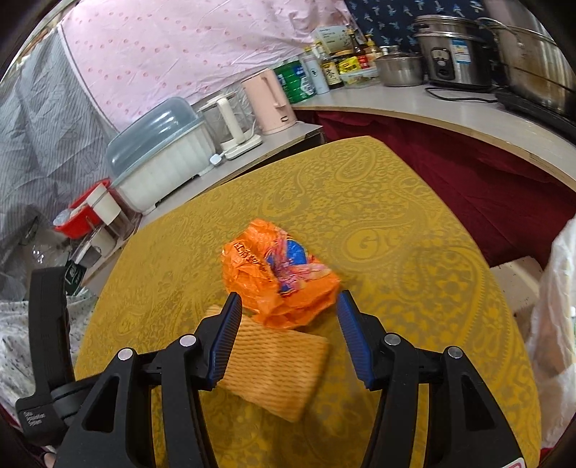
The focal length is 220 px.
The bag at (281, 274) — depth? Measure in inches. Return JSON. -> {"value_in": 8.1}
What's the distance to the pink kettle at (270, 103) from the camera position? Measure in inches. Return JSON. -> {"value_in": 26.8}
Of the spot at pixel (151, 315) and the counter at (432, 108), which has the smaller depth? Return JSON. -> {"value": "spot at pixel (151, 315)"}
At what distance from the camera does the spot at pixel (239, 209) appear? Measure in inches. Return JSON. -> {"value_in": 14.3}
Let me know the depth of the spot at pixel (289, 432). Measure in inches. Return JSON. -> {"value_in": 4.6}
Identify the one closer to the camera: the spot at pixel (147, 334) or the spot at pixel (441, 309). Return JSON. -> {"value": "spot at pixel (441, 309)"}
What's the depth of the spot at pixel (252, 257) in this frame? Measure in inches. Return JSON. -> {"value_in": 8.9}
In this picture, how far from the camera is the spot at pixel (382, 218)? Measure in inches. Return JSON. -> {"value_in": 9.0}
